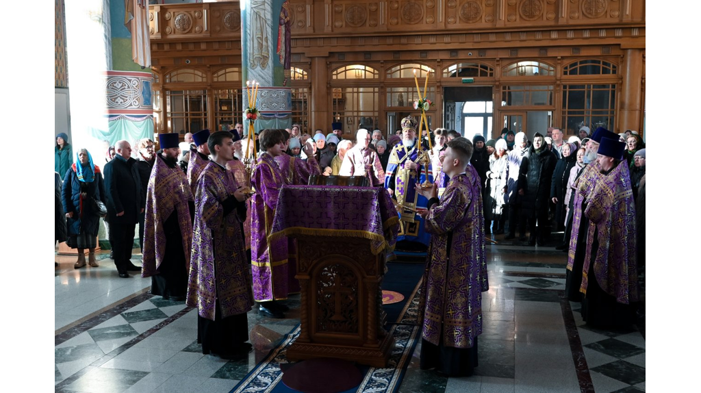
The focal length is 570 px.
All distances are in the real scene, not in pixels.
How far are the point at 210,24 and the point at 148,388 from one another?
13058mm

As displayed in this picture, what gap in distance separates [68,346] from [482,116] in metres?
11.7

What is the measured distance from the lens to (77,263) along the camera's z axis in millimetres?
6941

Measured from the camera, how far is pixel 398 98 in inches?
577

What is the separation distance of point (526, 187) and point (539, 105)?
21.4 ft

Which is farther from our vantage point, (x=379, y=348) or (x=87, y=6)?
(x=87, y=6)

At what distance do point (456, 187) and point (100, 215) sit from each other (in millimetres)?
4824

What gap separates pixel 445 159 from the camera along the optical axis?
366 centimetres

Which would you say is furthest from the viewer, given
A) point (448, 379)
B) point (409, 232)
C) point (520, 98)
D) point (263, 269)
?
point (520, 98)

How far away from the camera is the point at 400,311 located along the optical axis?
5.12 meters

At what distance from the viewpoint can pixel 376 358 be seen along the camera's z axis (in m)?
3.89

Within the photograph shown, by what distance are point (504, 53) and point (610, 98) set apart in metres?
2.71

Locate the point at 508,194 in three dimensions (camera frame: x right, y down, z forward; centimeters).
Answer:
(229, -3, 834)

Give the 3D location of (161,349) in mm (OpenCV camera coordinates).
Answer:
(-1404, 1139, 4266)

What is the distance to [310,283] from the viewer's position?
156 inches

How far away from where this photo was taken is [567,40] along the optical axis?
13.4 metres

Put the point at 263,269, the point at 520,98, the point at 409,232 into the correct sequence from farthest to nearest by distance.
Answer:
the point at 520,98
the point at 409,232
the point at 263,269

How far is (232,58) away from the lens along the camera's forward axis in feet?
50.0

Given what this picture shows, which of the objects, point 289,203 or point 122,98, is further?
point 122,98

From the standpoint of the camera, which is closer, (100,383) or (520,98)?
(100,383)

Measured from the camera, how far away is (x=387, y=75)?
14.6m

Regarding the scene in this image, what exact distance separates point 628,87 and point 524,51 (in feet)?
8.22

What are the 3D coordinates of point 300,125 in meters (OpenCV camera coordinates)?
(-1.33, -1.87, 15.12)
